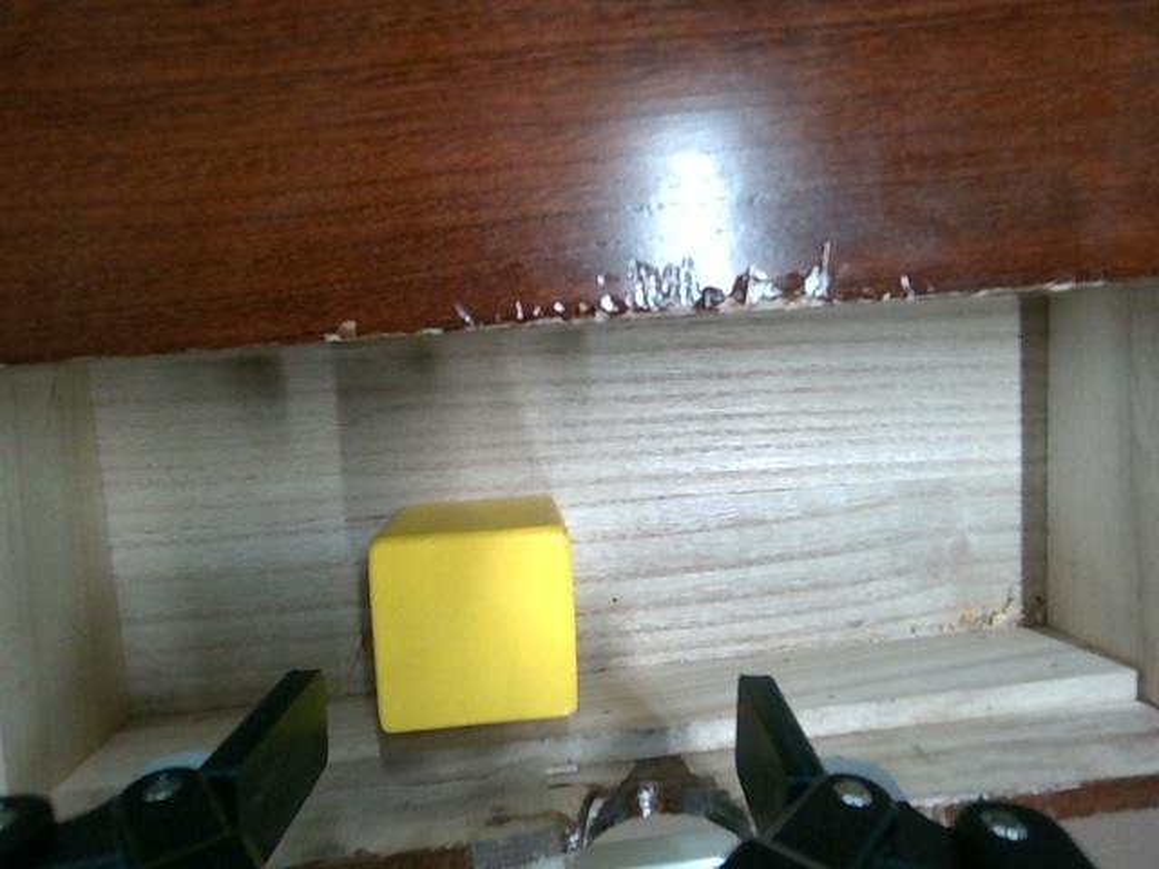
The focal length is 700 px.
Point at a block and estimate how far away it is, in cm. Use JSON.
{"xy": [477, 612], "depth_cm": 17.0}
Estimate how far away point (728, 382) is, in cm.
22.5
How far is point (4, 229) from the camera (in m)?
0.123
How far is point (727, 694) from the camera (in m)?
0.210
